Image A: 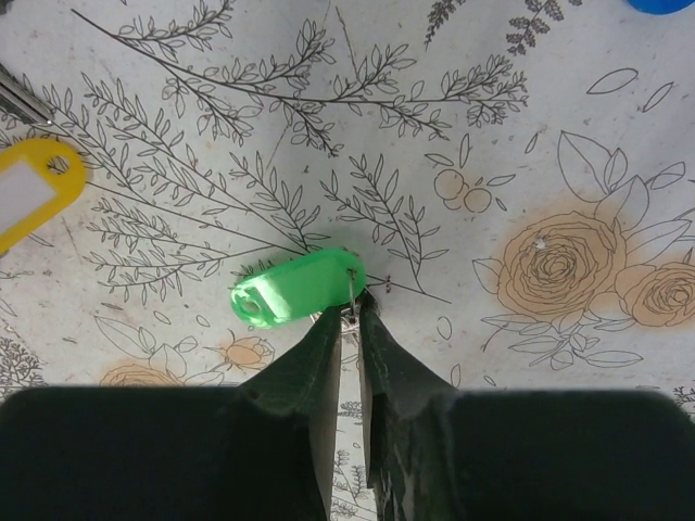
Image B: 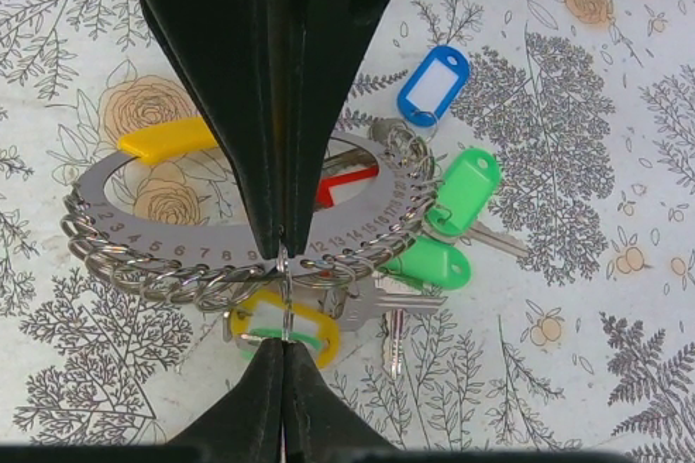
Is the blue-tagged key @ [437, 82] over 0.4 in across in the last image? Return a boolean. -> true
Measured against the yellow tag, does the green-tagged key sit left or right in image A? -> right
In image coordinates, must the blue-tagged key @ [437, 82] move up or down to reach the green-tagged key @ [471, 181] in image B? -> down
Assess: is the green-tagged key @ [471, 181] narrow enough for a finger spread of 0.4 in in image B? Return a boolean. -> false
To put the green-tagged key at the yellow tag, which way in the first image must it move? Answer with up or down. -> up
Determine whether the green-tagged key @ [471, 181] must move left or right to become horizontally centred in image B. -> left
